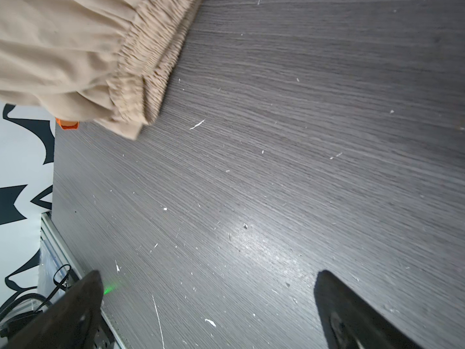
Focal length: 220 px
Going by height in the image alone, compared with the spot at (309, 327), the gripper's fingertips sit higher.
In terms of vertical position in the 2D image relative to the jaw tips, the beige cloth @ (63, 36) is further up.
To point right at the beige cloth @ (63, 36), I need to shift 14 cm left and 9 cm up.
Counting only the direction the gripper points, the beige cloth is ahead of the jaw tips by 17 cm.
